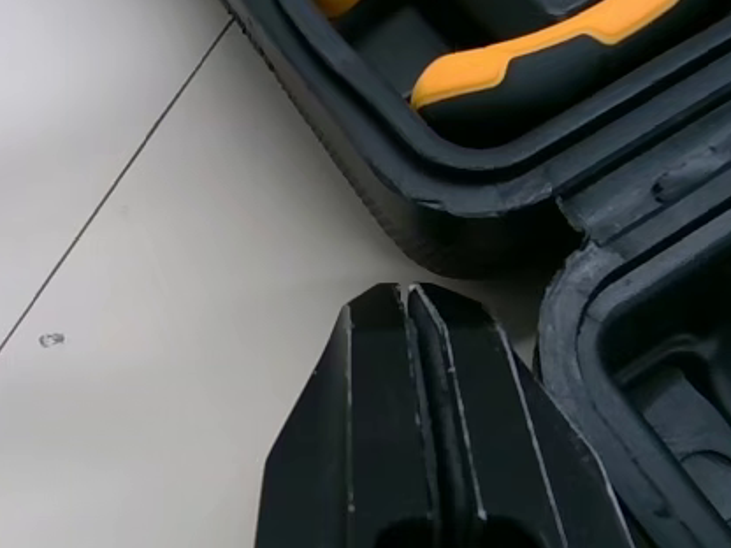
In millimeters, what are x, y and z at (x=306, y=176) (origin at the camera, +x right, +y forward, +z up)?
(-11, 125, 17)

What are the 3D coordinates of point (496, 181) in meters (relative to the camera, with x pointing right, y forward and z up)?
(0.017, 0.089, 0.012)

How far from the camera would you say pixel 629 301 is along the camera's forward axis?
8.2cm

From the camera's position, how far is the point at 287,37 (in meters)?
0.103

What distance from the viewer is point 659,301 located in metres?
0.085

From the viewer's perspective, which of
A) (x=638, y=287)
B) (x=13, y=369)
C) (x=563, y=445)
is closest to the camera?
(x=563, y=445)

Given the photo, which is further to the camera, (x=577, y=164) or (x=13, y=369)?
(x=13, y=369)

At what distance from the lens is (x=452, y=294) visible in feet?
0.268

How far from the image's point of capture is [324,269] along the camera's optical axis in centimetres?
11.5

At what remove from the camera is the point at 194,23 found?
0.483 ft

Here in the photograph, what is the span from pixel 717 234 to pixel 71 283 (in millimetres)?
106

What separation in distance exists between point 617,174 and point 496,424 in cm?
4.2

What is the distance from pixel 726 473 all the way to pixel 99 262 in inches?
4.27

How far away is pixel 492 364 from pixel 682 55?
0.053 metres

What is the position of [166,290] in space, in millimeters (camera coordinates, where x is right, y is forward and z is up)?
(-35, 121, -3)

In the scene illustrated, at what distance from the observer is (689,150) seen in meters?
0.088

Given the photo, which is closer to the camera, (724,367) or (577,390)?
(577,390)

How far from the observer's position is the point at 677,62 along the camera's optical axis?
0.091 m

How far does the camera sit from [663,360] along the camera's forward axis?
0.096 m

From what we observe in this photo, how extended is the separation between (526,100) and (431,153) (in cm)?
1.8

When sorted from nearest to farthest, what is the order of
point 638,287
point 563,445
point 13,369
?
point 563,445 < point 638,287 < point 13,369

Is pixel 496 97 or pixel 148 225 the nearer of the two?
pixel 496 97
